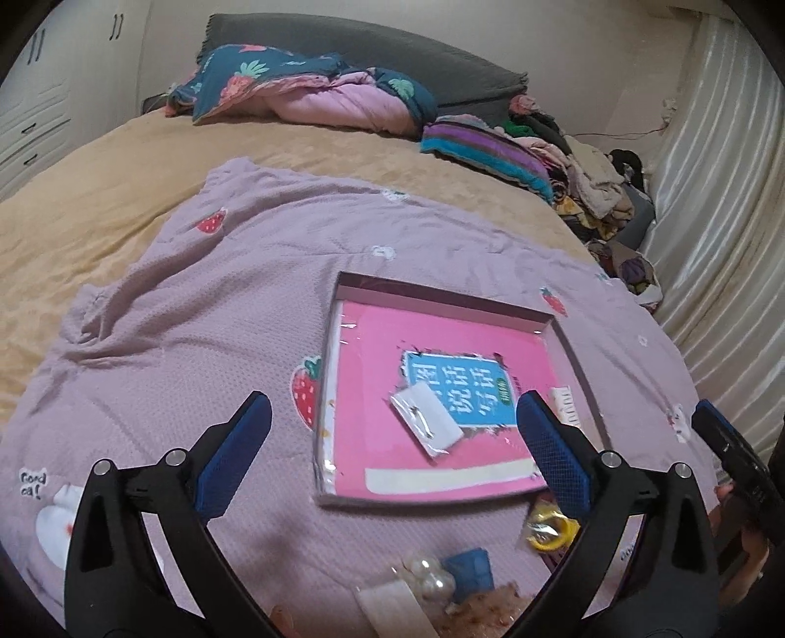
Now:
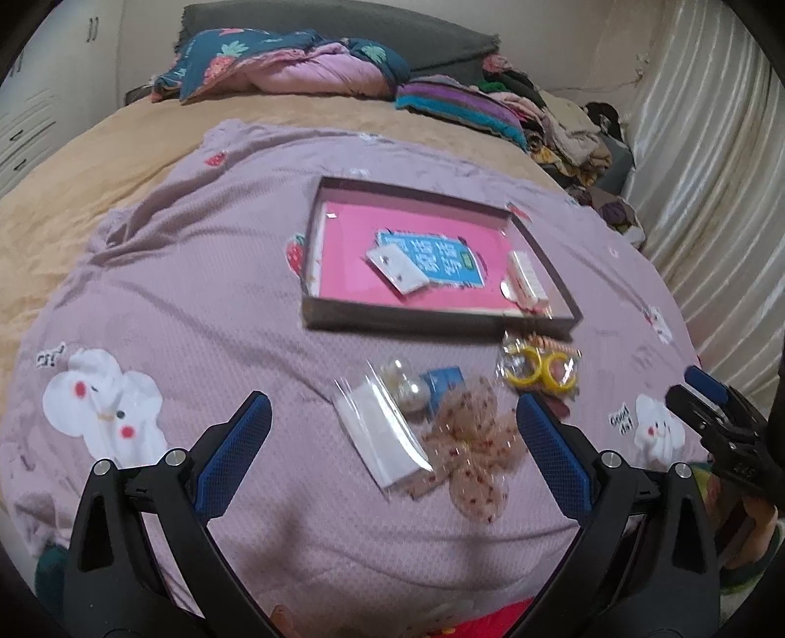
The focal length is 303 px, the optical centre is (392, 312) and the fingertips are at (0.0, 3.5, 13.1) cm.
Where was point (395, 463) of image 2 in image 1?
out of view
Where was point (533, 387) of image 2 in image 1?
[555, 550]
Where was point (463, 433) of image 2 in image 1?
[482, 620]
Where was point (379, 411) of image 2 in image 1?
[403, 610]
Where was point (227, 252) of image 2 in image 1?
[220, 380]
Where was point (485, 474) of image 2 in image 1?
out of view
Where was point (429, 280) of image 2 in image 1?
[461, 431]
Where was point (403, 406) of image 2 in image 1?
[426, 600]
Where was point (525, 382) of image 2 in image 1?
[549, 548]
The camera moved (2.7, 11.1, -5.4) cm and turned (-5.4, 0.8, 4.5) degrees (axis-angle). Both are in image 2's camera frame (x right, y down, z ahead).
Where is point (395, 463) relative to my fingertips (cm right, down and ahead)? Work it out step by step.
Match in image 1: out of view, so can't triangulate
Depth by eye ≈ 17.6 cm
Right of the camera ≈ 0.2 cm
Down from the camera ≈ 9.6 cm
Offset = (right, down, depth) − fingertips = (0.2, 9.6, 17.6) − (0.0, 3.5, 13.1) = (0.2, 6.1, 4.5) cm
Between the fingers? no
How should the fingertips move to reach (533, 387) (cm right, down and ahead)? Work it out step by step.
Match in image 1: (555, 550)
Lens distortion: too large to triangulate
Depth by eye ≈ 24.7 cm
Right of the camera ≈ 12.8 cm
Down from the camera ≈ 6.8 cm
Offset = (right, down, depth) − fingertips = (12.8, 6.8, 24.7) − (0.0, 3.5, 13.1) = (12.8, 3.3, 11.6) cm
Between the fingers? no
